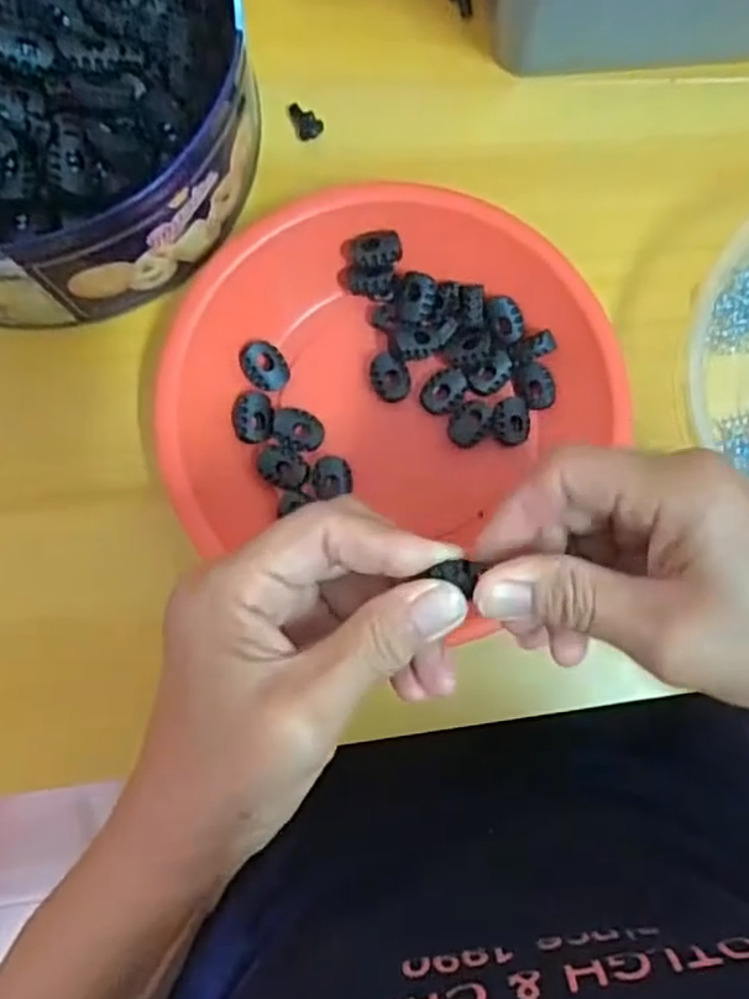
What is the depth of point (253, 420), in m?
0.328
